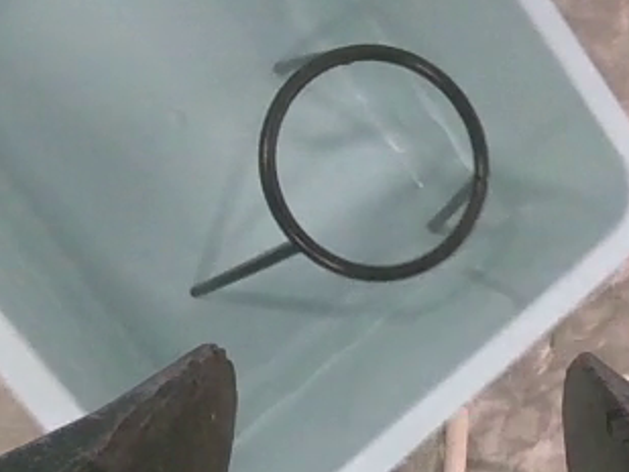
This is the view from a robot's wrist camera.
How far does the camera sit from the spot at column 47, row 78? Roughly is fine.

About 405 millimeters.

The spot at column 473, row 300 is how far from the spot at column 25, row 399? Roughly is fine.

About 166 millimeters.

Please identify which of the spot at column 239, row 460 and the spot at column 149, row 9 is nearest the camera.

The spot at column 239, row 460.

